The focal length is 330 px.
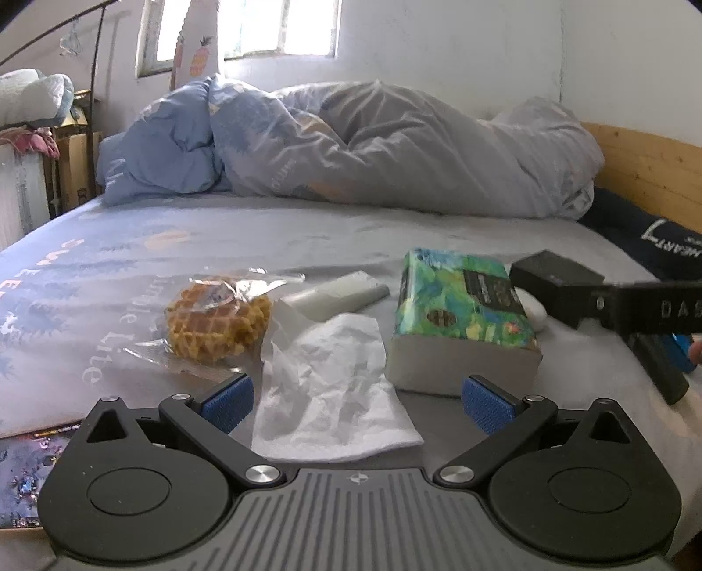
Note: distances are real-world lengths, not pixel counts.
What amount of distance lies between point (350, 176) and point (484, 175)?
307 mm

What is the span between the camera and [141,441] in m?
0.060

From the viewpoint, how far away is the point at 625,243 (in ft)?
2.163

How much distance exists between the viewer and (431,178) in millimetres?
633

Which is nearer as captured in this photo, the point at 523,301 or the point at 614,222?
the point at 523,301

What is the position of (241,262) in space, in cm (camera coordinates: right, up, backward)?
(-14.4, 4.6, -37.1)

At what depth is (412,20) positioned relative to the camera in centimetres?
103.0

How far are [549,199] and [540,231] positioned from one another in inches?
7.26

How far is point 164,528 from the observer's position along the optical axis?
0.037 metres

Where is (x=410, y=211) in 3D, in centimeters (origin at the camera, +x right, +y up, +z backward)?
(9.7, 18.5, -65.7)

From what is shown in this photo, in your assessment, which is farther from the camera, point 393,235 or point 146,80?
point 146,80

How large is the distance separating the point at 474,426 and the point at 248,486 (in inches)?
6.83

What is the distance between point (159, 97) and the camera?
1.031 m

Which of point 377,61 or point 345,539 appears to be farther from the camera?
point 377,61

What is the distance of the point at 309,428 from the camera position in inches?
7.24

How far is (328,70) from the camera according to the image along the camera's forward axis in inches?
44.42

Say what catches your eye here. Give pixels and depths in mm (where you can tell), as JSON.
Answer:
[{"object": "white round container", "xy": [532, 309]}, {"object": "grey-white tube", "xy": [338, 294], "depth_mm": 296}, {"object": "crumpled white tissue", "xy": [333, 387], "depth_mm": 215}]

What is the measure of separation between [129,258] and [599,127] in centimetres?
156.7
